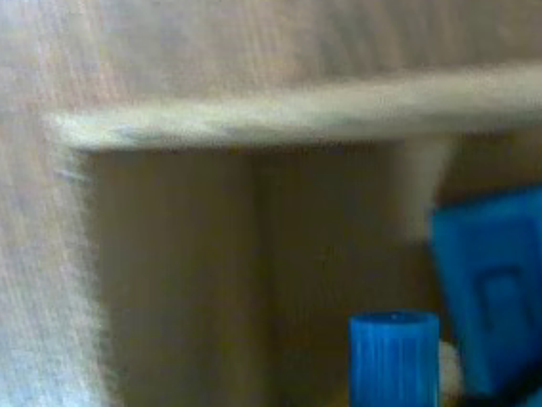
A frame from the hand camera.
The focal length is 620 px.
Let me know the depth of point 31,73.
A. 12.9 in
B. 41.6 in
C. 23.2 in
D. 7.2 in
D. 7.2 in
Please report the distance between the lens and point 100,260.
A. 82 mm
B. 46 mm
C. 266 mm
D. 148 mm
A. 82 mm
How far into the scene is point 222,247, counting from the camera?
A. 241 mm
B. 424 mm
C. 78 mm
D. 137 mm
D. 137 mm
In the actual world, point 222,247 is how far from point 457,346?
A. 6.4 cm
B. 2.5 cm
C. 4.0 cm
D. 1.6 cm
A. 6.4 cm
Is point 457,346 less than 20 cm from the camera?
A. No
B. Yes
B. Yes
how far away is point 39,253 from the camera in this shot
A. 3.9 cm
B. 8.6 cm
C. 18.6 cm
C. 18.6 cm
